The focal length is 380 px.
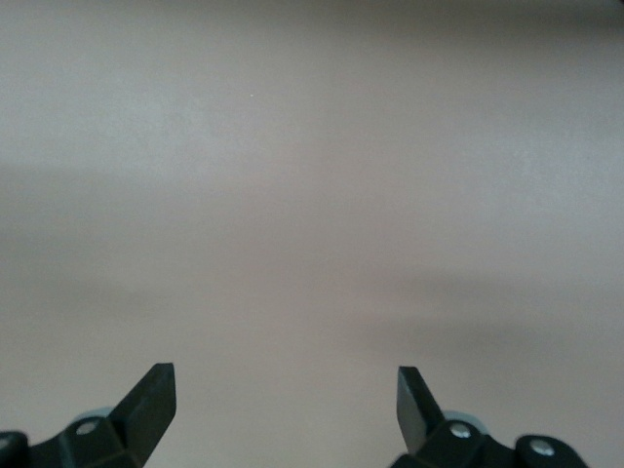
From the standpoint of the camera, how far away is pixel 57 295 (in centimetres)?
58.5

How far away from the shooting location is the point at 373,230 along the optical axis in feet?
1.85

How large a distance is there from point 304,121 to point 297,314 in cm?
29.0

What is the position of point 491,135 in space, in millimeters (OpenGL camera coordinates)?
(257, 145, -543)

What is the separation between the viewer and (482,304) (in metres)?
0.58

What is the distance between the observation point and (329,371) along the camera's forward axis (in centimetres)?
59.4

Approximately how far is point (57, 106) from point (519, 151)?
0.68 meters

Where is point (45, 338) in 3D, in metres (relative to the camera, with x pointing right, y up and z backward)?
(-0.428, -0.164, -0.594)

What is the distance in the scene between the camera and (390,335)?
585 mm

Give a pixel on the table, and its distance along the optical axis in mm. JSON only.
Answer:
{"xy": [292, 195], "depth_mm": 560}

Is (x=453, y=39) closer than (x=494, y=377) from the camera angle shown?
Yes

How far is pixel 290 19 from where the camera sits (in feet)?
1.73

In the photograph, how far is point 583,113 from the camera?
1.758 ft

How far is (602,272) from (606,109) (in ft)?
0.78

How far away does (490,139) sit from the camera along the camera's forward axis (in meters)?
0.54

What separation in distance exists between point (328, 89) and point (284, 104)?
0.218ft

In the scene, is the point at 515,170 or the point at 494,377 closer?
the point at 515,170

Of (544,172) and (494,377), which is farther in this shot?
(494,377)
